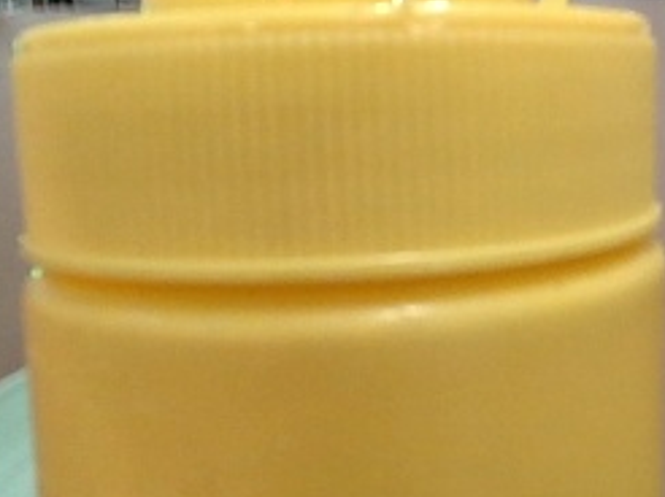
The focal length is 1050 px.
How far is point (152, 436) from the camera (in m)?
0.084
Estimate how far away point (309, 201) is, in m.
0.081
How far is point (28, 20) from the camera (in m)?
1.504
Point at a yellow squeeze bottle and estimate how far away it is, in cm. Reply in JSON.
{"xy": [350, 279], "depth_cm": 8.1}
